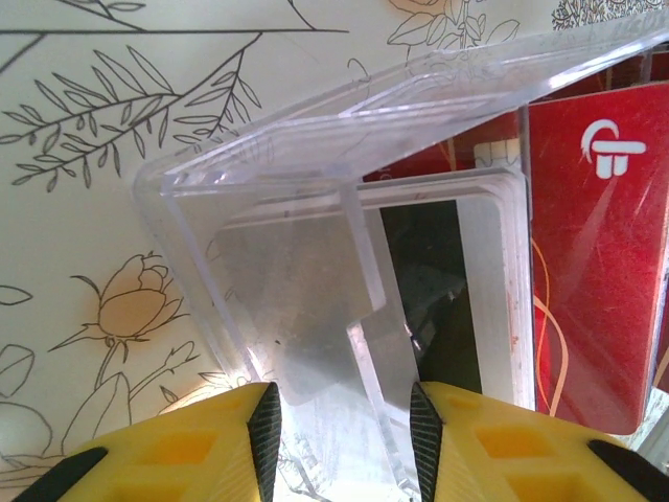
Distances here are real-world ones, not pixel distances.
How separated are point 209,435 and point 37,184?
0.172 feet

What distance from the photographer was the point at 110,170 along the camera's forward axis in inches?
3.00

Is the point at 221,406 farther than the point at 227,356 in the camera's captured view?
No

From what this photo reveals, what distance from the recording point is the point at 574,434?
0.06m

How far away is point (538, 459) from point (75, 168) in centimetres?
9.0

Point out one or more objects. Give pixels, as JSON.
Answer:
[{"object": "credit cards", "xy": [585, 272]}]

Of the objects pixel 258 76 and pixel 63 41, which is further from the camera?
pixel 258 76

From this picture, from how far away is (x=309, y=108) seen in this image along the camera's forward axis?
9.9 cm

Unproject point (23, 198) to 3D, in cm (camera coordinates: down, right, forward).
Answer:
(-0.9, -5.4, 6.9)

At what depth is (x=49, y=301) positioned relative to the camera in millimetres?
75

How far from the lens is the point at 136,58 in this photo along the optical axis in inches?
2.93

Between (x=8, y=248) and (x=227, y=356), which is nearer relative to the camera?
(x=8, y=248)

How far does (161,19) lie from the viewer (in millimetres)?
76

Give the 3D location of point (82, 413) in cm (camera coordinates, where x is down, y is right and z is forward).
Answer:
(3.3, -5.3, 8.3)

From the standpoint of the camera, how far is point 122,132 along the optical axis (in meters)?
0.08

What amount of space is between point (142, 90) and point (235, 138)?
0.067 feet

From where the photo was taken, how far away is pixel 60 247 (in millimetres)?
74

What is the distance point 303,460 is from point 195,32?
0.372ft
